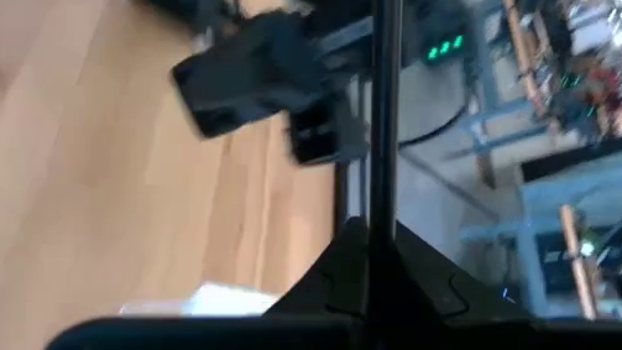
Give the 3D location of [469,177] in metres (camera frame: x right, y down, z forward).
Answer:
(1.539, 0.023, 3.794)

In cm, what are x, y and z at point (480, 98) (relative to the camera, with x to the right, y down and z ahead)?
(154.2, -69.7, 352.9)

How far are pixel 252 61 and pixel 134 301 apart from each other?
0.31m

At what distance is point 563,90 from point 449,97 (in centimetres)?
101.3

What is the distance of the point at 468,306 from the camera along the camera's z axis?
6.0 centimetres

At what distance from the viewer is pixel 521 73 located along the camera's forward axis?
317.6 cm

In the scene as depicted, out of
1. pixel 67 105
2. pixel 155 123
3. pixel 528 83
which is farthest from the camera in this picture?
pixel 528 83

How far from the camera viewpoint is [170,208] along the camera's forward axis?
48.4 centimetres

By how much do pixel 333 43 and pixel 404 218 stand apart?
2.47 m

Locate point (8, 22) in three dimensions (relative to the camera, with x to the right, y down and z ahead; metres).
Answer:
(-0.295, -0.149, 0.407)

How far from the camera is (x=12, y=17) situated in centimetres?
41.1

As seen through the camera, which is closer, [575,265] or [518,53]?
[575,265]

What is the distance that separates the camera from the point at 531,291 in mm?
2747

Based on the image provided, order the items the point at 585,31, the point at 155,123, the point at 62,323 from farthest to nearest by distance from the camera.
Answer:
the point at 585,31
the point at 155,123
the point at 62,323

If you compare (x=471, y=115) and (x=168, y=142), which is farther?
(x=471, y=115)

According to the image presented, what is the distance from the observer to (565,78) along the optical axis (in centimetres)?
338.1

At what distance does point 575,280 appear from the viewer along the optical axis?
2.55m

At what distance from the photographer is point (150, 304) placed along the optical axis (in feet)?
1.44

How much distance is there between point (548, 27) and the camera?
3.49m

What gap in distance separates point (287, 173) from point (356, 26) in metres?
0.43

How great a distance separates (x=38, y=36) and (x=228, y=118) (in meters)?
0.26

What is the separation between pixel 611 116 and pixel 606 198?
0.73m

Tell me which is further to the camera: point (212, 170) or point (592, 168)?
point (592, 168)
